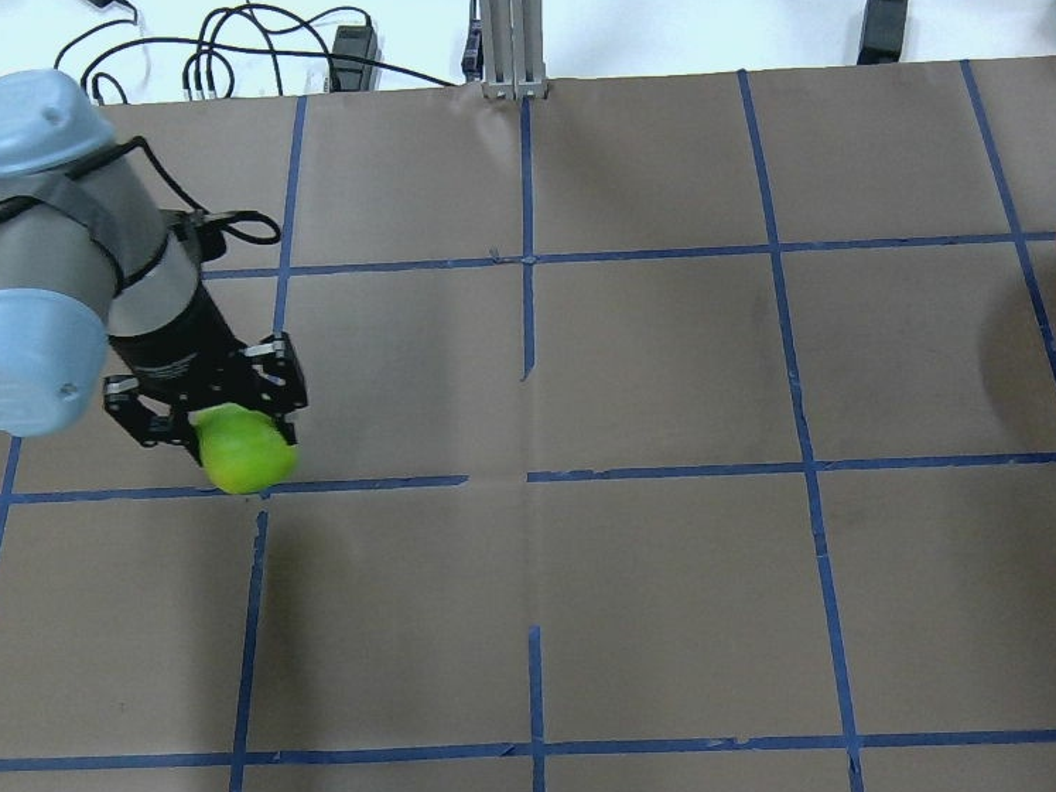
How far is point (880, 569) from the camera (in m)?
0.833
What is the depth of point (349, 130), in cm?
106.6
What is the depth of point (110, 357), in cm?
51.3
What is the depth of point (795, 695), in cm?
79.5
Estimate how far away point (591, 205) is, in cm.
100.2
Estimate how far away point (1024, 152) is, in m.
0.997
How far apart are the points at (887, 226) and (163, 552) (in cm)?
75.8
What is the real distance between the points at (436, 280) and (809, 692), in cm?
52.2
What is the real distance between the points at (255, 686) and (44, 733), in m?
0.174
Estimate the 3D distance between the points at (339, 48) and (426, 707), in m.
0.819
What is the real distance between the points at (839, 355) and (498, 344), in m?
0.318
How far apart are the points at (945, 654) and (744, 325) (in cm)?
34.7
